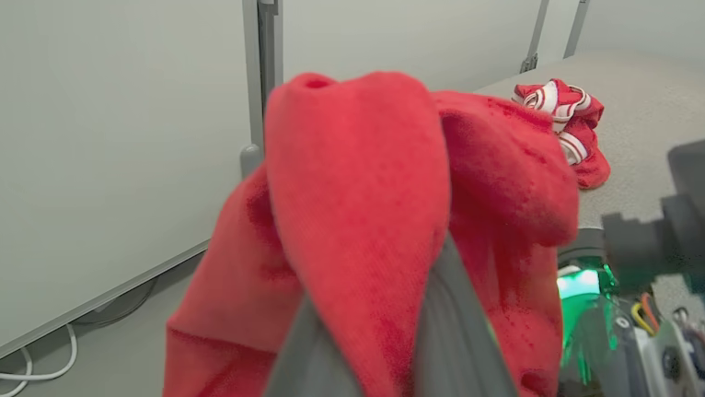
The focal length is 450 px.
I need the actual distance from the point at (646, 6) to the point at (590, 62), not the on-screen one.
36.6 centimeters

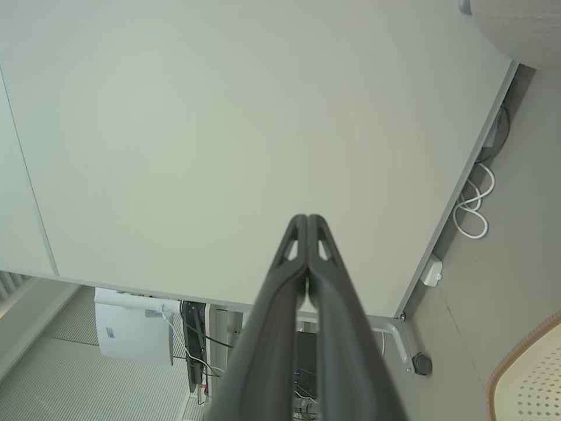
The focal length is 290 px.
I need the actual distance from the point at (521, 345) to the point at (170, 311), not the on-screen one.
102.7 centimeters

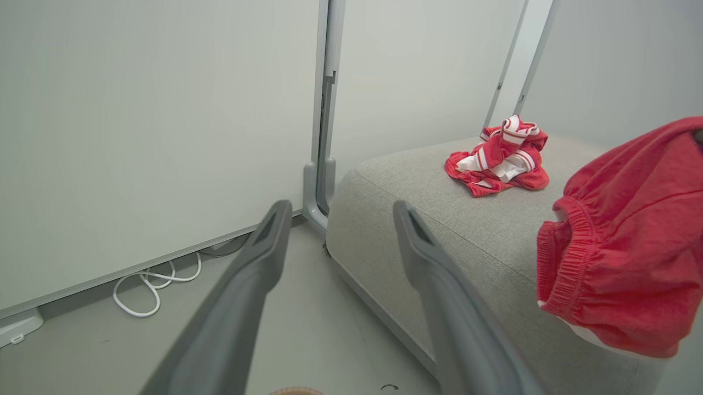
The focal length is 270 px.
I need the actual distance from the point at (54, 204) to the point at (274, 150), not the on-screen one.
44.0 centimeters

